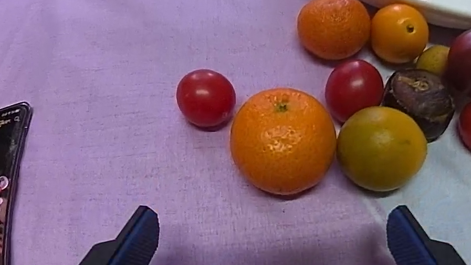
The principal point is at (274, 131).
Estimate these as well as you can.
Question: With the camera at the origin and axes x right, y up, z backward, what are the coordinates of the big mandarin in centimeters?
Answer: [0.5, -0.6, -12.2]

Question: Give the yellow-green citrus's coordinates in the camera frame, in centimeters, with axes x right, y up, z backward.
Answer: [4.4, -0.9, -12.4]

